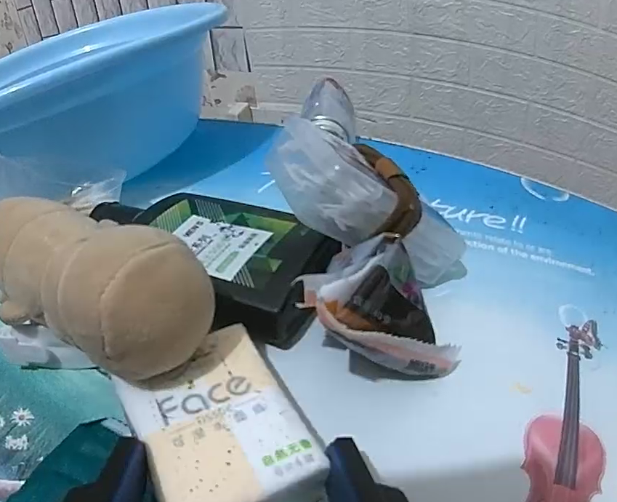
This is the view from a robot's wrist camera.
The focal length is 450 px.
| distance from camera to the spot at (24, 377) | 15.2 cm. |
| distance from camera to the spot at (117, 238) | 11.1 cm. |
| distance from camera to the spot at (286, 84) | 78.9 cm. |
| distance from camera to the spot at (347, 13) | 65.8 cm. |
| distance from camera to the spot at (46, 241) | 12.5 cm. |
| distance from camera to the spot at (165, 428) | 11.0 cm. |
